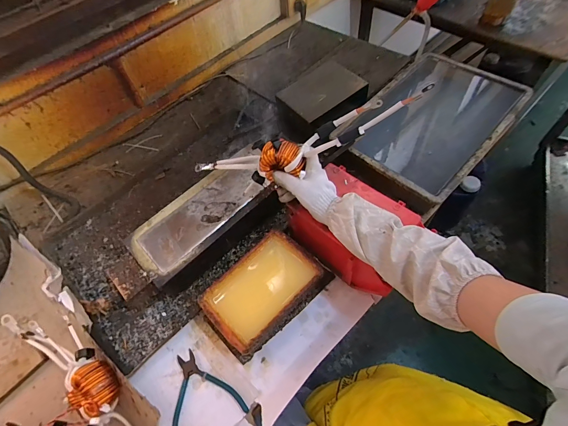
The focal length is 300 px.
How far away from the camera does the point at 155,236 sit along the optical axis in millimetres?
598

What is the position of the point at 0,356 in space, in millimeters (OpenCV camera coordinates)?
(-559, 283, 599)

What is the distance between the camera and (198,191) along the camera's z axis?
2.123ft

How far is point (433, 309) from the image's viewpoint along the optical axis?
0.388 meters

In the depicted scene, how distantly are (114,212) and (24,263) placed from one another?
0.196 m

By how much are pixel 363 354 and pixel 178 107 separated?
112.3 centimetres

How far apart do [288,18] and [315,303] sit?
102.2 cm

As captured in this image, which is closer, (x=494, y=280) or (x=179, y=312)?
(x=494, y=280)

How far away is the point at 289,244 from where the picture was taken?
580mm

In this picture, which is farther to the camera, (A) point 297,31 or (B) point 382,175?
(A) point 297,31

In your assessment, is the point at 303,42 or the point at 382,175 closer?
the point at 382,175

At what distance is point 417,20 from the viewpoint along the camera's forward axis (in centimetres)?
117.2

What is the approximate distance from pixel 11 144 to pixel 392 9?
1395 mm

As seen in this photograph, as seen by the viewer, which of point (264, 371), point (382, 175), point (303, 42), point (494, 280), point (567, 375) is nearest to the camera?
point (567, 375)

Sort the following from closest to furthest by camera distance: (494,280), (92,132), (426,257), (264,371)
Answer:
(494,280), (426,257), (264,371), (92,132)

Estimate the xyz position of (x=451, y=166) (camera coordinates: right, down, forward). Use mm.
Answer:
(446, -125, 809)

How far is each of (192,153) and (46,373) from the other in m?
0.559

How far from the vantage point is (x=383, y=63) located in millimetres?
1006

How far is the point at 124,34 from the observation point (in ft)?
2.582

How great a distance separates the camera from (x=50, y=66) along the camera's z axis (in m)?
0.712

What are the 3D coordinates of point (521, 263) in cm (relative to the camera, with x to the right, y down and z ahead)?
(95.0, 20.3, 121.8)

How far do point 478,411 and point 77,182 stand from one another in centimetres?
98.1

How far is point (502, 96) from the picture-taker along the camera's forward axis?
77.4 cm
